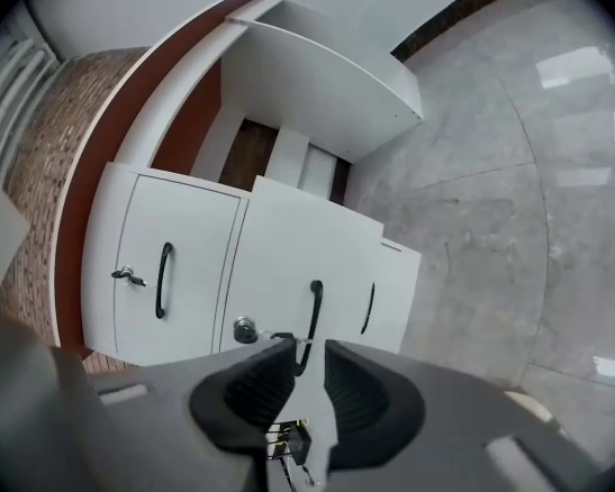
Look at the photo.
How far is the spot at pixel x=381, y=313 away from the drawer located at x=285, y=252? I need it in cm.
Roughly 28.8 cm in a straight line.
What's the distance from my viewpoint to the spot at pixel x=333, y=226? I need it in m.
0.303 m, roughly.
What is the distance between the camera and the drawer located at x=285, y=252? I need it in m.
That's 0.290 m.
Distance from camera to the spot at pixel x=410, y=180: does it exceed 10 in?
Yes.
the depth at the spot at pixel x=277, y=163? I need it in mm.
Somewhere near 740 mm.
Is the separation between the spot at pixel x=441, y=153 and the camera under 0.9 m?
Yes.
